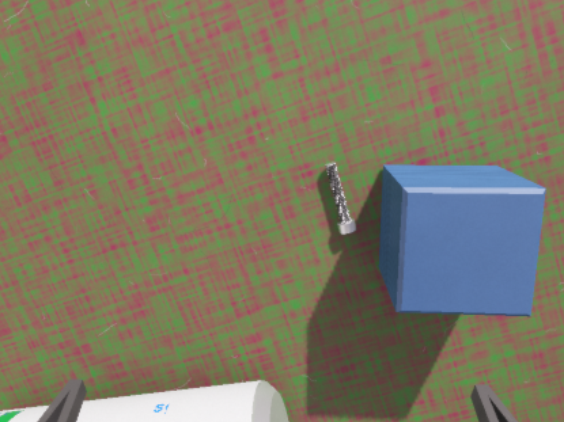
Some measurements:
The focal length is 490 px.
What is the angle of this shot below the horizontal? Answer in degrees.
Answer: 74
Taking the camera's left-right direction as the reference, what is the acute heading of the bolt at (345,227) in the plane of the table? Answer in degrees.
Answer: 74
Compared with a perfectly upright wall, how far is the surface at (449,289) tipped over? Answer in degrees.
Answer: 90
